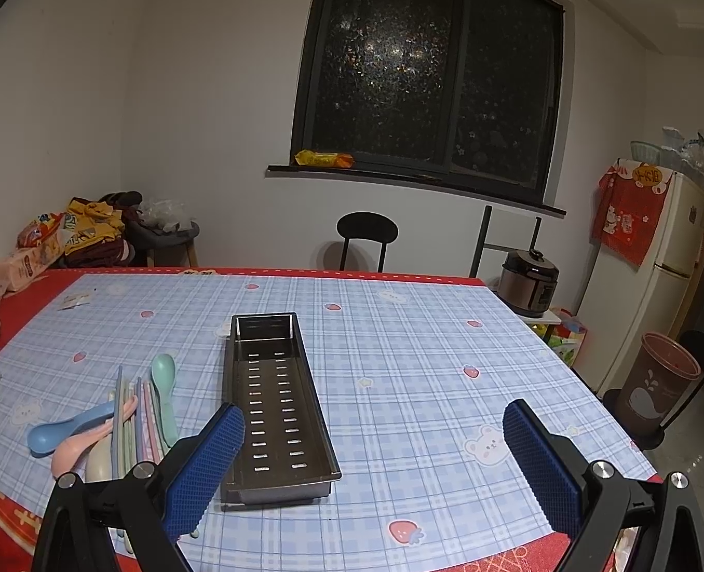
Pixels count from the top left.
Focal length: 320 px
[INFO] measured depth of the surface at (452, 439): 0.32 meters
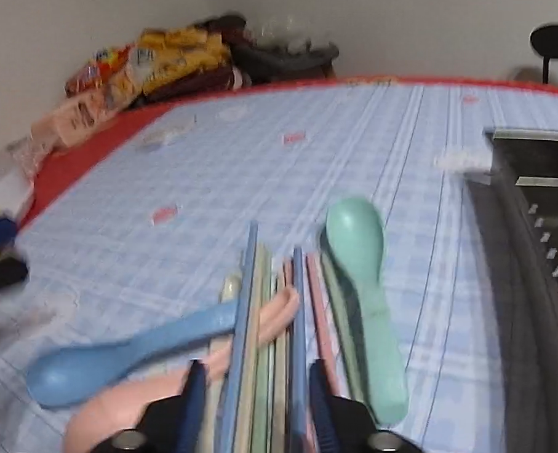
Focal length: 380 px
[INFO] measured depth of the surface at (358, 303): 0.18 meters
